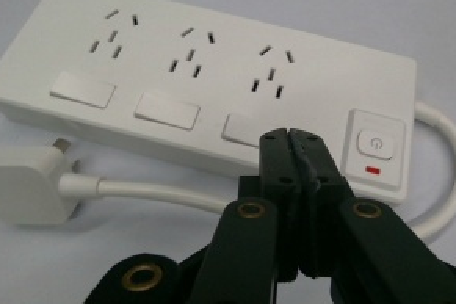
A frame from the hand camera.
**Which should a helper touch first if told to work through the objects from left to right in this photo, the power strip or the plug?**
the plug

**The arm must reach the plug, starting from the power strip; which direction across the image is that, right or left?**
left

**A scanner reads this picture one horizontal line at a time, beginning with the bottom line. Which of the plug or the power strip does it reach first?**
the plug

